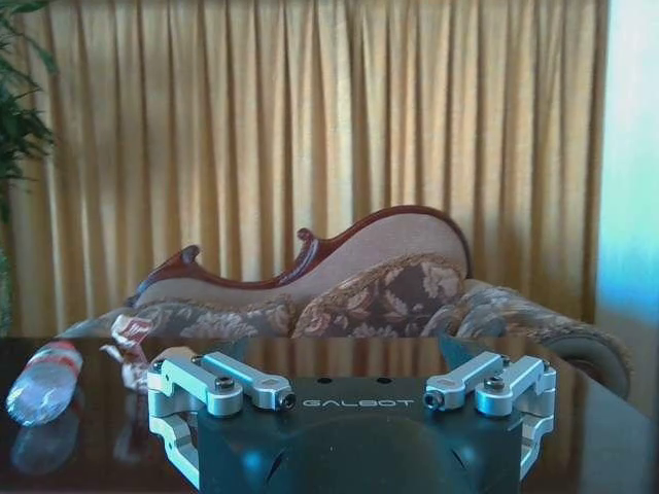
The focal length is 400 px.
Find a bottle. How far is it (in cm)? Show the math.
Position in the image: (42, 391)
Edge pixels: (24, 369), (70, 400)
Span in the image = √((70 − 24)² + (400 − 369)²) = 55 px
Actual span ≈ 6.7 cm
Depth = focal length × actual span / span in the image = 400 × 6.7 / 55 = 48.7 cm
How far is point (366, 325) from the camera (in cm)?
166.4
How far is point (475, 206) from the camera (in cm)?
248.8
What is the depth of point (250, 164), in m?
2.46
